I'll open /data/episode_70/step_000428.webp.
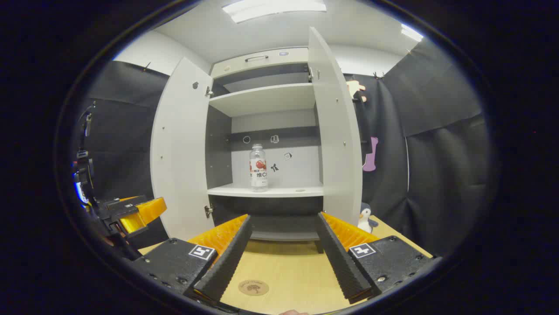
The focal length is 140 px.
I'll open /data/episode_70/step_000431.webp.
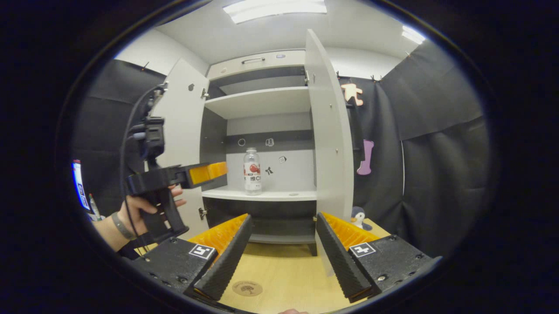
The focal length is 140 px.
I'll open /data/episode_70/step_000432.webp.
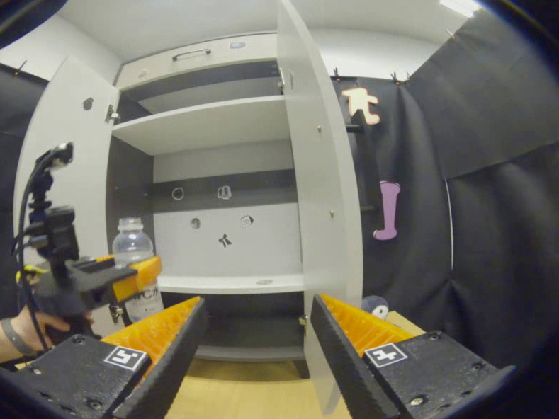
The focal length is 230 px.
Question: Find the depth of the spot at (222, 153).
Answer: About 72.6cm.

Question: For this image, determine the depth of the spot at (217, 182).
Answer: About 73.2cm.

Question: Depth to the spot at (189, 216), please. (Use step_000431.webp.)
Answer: About 40.2cm.

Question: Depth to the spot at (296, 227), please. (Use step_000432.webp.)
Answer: About 73.3cm.

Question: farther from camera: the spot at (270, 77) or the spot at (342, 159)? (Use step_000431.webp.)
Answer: The spot at (270, 77).

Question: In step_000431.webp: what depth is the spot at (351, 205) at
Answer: About 18.1cm.

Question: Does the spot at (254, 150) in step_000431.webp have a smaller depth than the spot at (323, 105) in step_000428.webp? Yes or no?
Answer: No.

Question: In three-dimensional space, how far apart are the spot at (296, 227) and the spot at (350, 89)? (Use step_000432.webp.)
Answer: About 84.3cm.

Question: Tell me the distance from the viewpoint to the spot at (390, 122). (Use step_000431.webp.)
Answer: About 82.1cm.

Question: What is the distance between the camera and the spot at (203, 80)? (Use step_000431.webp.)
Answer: About 44.6cm.

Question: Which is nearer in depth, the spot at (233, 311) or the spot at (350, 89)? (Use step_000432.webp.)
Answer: The spot at (233, 311).

